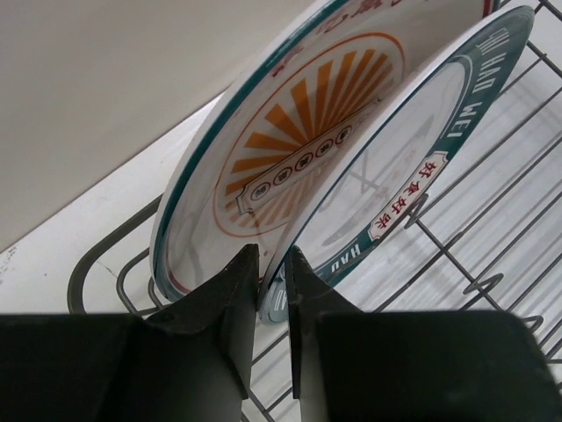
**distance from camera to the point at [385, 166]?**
187 mm.

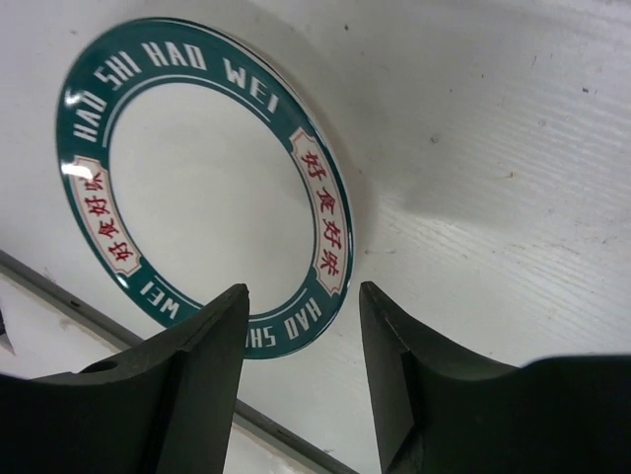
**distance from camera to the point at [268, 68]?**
145 mm.

